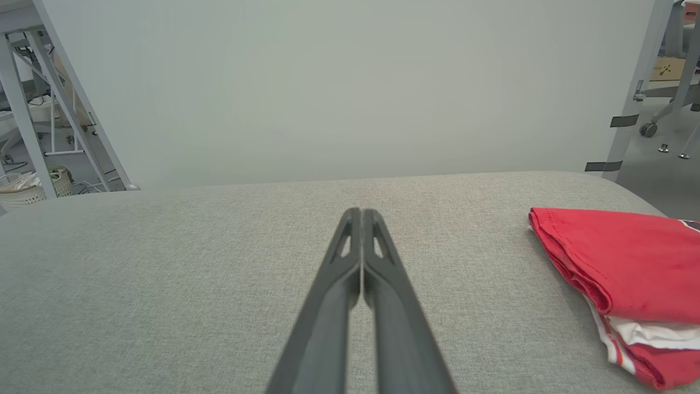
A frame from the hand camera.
camera distance: the spot at <670, 118> less than the garment at <639, 264>?
(A) No (B) Yes
(A)
The spot at <56, 176> — depth?
(A) 706 millimetres (B) 1236 millimetres
(B)
The spot at <539, 147>: more than 1000 millimetres from the lens or not?
(A) Yes (B) No
(B)
what is distance of the spot at <199, 203> to the camera
(A) 1871 millimetres (B) 937 millimetres (C) 469 millimetres (D) 235 millimetres
(C)
